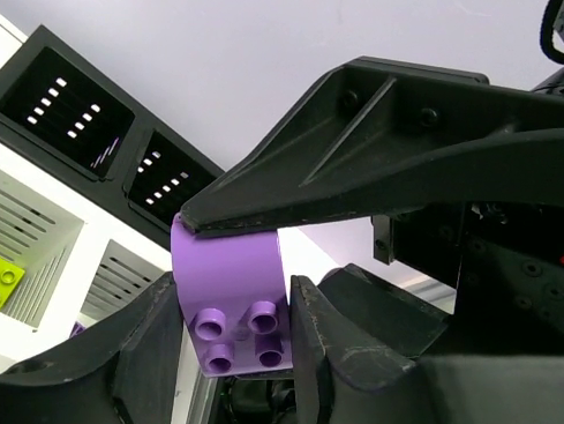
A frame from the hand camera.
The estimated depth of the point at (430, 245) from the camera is 7.1 in.
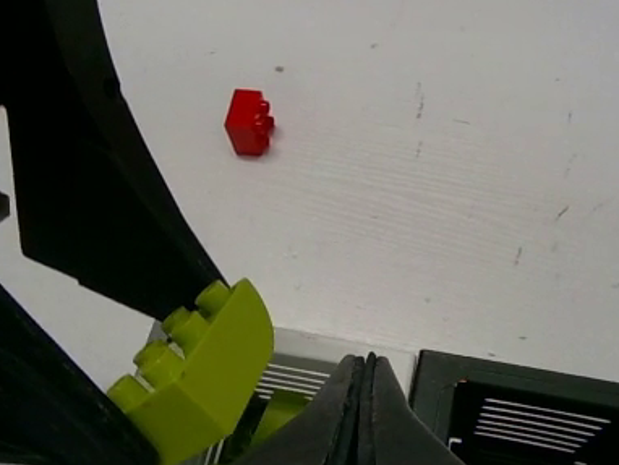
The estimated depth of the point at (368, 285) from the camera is 15.7 in.
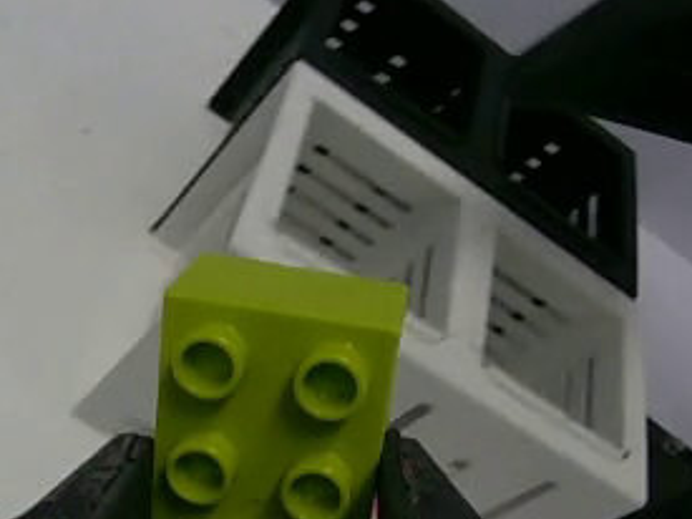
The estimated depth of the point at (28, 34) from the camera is 19.5 in.
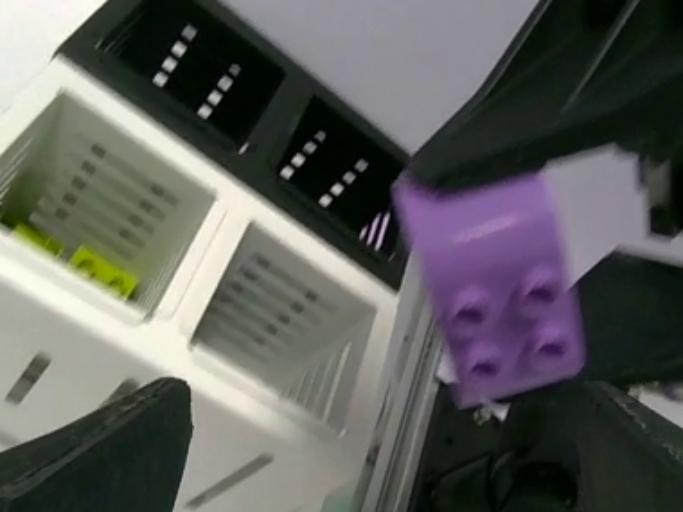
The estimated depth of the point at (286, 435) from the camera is 11.0 in.
